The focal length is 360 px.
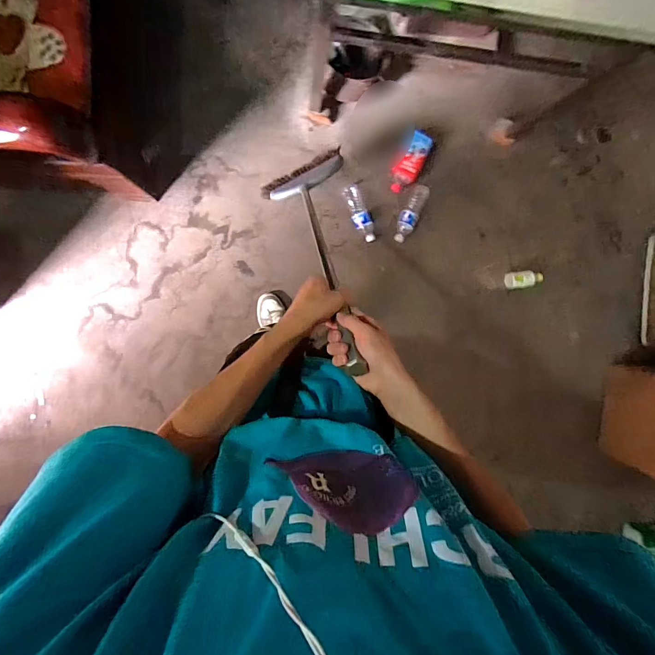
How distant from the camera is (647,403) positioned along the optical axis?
1.305m

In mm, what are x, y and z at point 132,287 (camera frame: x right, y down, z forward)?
(-700, -144, 1291)

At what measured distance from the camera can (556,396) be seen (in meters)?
1.624

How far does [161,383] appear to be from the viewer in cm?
134.0

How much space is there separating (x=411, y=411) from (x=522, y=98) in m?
1.404

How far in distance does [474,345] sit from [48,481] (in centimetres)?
155.1

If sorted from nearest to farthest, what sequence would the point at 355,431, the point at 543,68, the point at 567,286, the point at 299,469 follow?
1. the point at 299,469
2. the point at 355,431
3. the point at 543,68
4. the point at 567,286

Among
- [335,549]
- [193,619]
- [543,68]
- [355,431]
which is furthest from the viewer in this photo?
[543,68]

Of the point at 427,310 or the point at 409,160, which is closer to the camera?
the point at 409,160

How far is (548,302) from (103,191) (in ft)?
5.685

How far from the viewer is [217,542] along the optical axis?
25.6 cm

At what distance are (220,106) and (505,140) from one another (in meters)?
1.027

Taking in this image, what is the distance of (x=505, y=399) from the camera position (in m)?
1.733

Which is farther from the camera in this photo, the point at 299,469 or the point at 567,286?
the point at 567,286

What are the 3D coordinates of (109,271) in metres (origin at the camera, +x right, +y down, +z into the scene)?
(-0.778, -0.201, 1.277)

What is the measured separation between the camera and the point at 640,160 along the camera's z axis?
1319mm

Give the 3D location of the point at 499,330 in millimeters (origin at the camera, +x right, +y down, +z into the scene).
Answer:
(725, 12, 1557)

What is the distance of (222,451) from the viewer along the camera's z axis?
0.378m

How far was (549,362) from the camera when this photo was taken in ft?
5.163

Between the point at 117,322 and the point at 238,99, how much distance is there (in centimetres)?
89.6

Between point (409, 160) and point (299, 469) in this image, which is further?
point (409, 160)

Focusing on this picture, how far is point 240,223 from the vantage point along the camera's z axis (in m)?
1.302

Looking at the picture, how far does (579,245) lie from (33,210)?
6.520ft
